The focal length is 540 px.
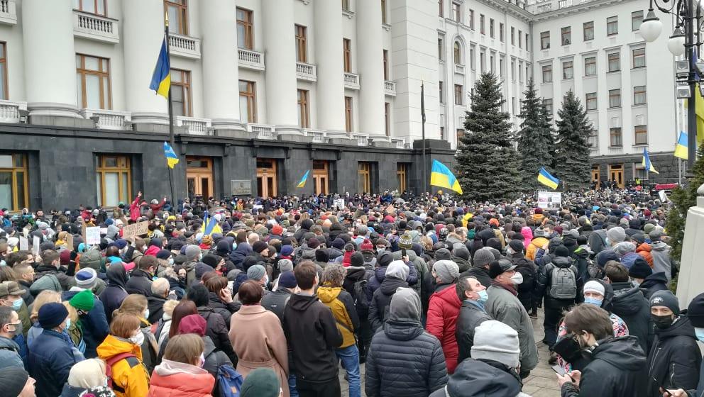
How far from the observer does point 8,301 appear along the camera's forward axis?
5.07 m

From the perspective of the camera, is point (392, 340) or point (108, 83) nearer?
point (392, 340)

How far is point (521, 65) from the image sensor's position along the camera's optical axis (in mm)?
59625

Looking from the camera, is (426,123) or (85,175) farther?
(426,123)

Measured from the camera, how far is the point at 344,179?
3400cm

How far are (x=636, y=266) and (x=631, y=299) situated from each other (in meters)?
0.76

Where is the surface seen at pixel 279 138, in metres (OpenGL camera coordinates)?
(-4.05, 3.34, -30.30)

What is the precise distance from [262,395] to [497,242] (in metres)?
6.30

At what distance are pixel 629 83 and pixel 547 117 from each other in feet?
54.4

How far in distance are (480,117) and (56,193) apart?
22.5 metres

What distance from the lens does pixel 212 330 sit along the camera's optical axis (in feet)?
16.4

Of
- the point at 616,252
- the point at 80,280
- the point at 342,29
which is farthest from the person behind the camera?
the point at 342,29

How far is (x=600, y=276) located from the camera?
753cm

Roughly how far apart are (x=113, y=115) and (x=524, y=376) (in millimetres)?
22670

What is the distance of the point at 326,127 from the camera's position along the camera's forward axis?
33750 millimetres

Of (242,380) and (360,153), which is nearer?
(242,380)

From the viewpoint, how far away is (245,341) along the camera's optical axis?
15.6 feet

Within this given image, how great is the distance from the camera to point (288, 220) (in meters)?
13.9

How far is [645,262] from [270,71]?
27.0 m

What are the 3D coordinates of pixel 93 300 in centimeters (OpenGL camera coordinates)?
(-250, -98, -526)

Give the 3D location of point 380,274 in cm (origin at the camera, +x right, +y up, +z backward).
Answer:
(36, -94, -672)

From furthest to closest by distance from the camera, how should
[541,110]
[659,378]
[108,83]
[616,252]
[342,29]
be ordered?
[541,110] > [342,29] > [108,83] > [616,252] > [659,378]

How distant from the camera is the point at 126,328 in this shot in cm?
411
